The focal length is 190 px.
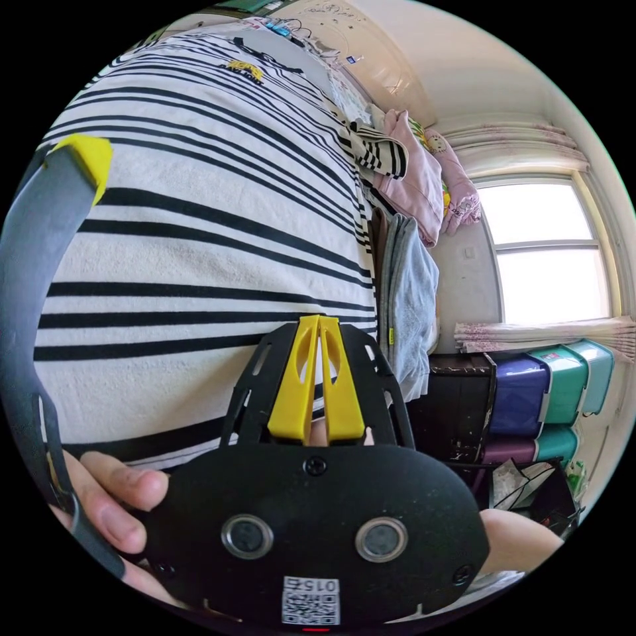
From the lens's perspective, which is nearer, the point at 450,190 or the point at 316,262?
the point at 316,262

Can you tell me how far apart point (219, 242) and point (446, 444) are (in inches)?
64.28

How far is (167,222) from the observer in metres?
0.096

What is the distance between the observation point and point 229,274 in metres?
0.138

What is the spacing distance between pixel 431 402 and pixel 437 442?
1.077 ft

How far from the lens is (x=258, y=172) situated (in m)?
0.158

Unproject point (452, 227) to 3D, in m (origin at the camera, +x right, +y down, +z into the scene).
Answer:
(1.444, -1.033, 1.564)

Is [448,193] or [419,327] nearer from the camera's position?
[419,327]

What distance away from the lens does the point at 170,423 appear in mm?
91

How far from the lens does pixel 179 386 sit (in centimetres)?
10.1

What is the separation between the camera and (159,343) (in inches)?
3.69

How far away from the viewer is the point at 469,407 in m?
0.940

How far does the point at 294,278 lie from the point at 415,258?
0.347 m

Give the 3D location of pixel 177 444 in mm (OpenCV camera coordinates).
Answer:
(-98, 85, 90)

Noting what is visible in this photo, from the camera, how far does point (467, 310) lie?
1.642 m

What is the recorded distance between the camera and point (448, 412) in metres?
1.043

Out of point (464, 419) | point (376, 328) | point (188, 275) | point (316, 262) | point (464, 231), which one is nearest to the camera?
point (188, 275)

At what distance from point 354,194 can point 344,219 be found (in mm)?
119

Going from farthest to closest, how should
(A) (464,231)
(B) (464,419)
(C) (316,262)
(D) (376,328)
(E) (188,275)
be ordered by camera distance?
(A) (464,231)
(B) (464,419)
(D) (376,328)
(C) (316,262)
(E) (188,275)

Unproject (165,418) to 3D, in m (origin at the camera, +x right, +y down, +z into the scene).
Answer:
(-0.102, 0.063, 0.089)

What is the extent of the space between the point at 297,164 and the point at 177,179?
7.01 inches

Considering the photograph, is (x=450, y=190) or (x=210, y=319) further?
(x=450, y=190)
